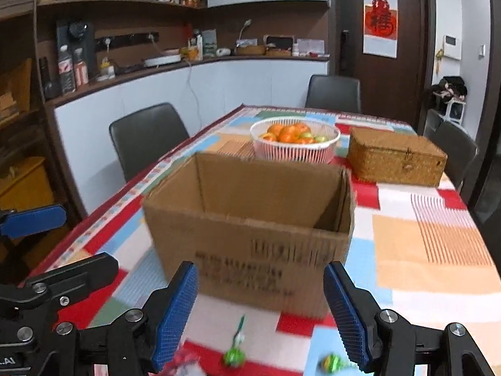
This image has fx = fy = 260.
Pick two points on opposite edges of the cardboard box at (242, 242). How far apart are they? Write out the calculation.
Actual span ≈ 19.7 cm
Edges: (233, 300), (257, 159)
Span in pixels = √((257 - 233)² + (300 - 159)²) = 143 px
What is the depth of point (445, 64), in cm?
159.4
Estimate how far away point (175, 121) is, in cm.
105.7
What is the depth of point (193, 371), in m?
0.229
